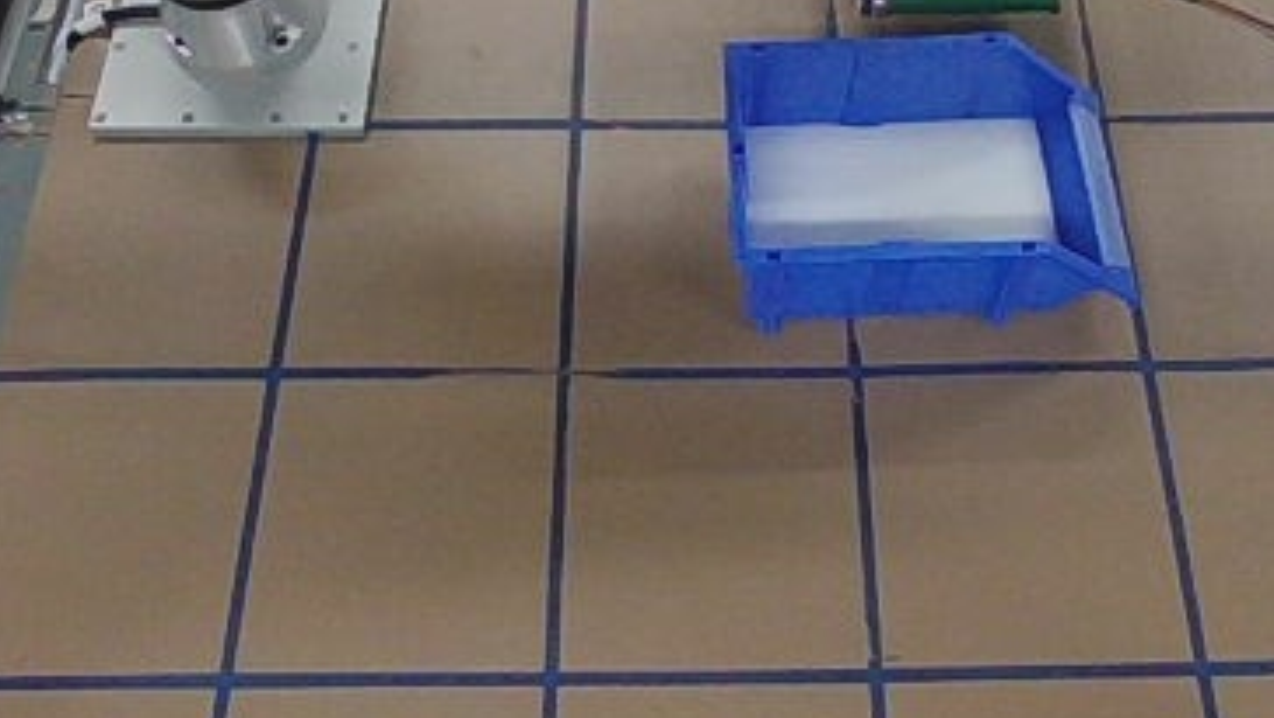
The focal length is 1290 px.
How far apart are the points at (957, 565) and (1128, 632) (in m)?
0.131
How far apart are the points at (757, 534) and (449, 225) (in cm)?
37.7
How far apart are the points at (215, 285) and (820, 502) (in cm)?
54.2
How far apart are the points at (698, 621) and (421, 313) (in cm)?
34.2
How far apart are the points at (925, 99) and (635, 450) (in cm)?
38.7
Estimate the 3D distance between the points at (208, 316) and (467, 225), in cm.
22.8
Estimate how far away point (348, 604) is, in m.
0.975
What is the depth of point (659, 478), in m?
1.021
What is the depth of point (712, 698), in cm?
93.8
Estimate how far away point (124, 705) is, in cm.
93.8
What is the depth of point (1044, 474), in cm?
101.6
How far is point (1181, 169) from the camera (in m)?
1.150
